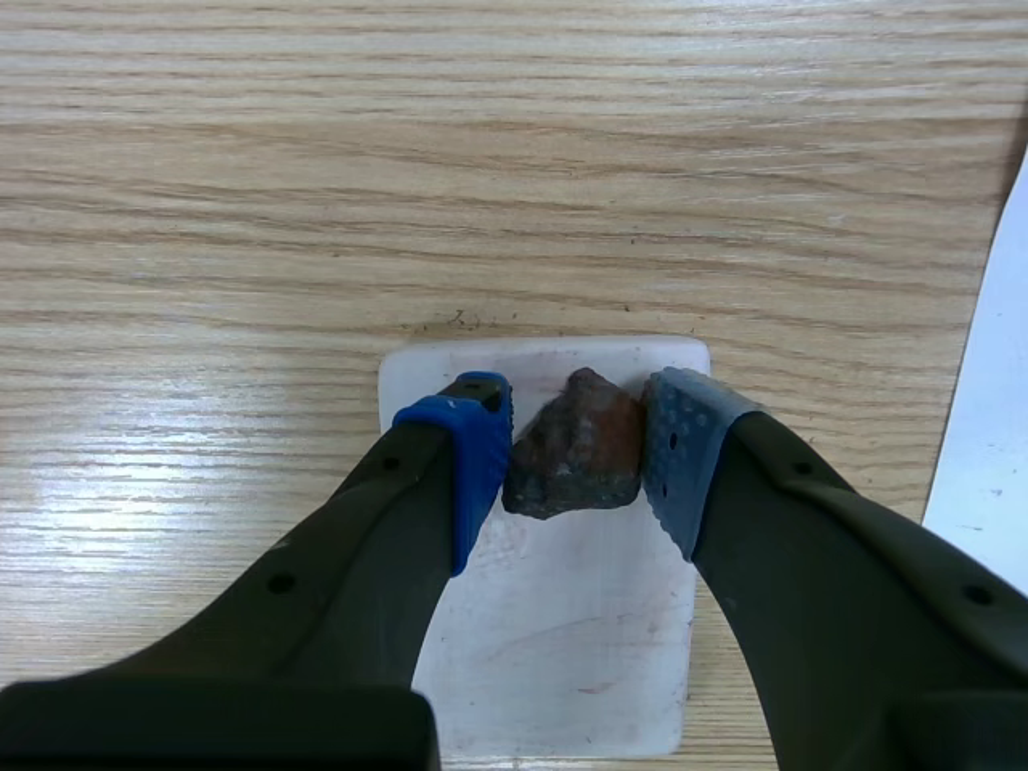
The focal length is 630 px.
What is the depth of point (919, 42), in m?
0.107
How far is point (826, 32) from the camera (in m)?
0.107
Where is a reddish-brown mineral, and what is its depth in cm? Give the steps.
Pixel: (575, 458)
Opposite edges: (520, 440), (641, 449)
Apparent size = sqrt((641 - 520)^2 + (449 - 440)^2) = 121 px
Physical size: about 2.6 cm
Depth = focal length * physical size / apparent size = 630 * 2.6 / 121 = 13.5 cm
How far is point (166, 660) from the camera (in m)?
0.064
